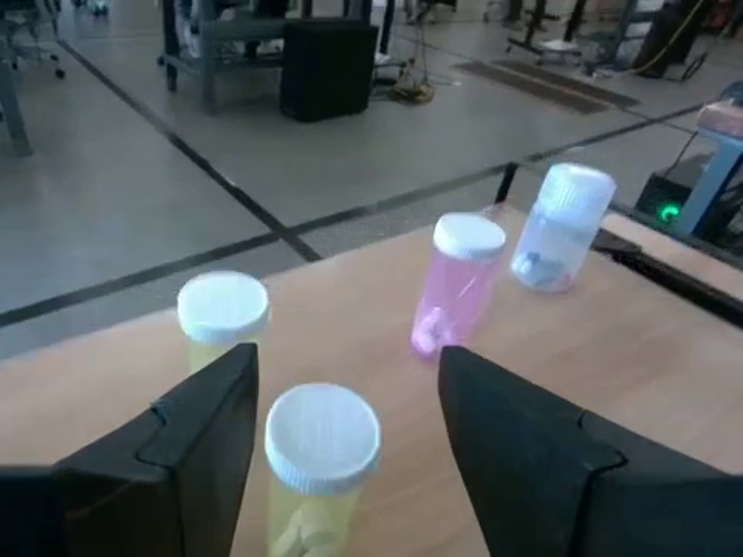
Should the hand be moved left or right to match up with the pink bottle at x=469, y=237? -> right
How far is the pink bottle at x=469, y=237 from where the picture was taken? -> about 0.196 m
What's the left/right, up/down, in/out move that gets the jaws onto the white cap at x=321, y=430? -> 0.008 m left, then 0.016 m down, then 0.000 m back
